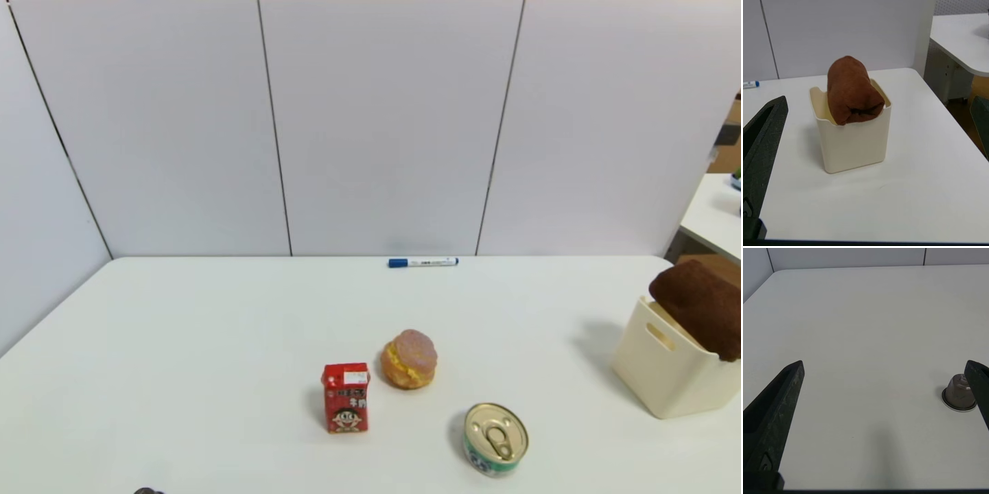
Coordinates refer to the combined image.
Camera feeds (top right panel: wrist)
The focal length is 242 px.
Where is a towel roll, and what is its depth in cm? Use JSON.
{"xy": [852, 90], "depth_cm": 33.0}
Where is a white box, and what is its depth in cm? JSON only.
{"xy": [856, 142], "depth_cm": 37.9}
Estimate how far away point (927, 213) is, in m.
0.355
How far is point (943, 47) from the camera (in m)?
0.874
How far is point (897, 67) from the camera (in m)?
0.732
